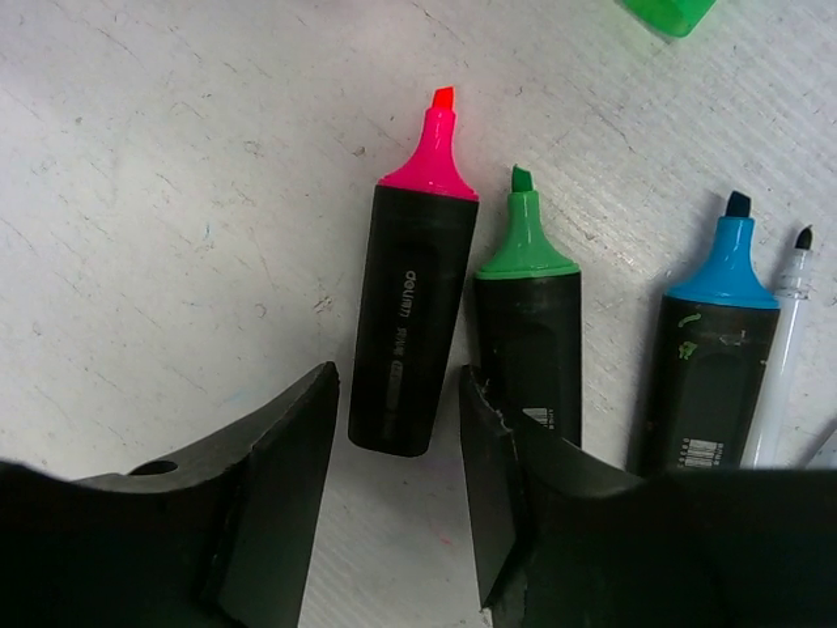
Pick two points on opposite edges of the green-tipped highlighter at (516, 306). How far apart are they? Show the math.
True size ~ 2.6 cm
Endpoints: (478, 307), (580, 305)
Apparent size = sqrt((580 - 478)**2 + (307 - 305)**2) = 102 px
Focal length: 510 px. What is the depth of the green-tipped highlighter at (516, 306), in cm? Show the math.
Distance = focal length * true size / apparent size = 510 * 2.6 / 102 = 13.0 cm
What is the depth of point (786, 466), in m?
0.14
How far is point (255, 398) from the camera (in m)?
0.16
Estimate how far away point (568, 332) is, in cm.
13.1
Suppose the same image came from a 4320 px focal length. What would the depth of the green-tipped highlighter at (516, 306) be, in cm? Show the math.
Distance = focal length * true size / apparent size = 4320 * 2.6 / 102 = 110.1 cm
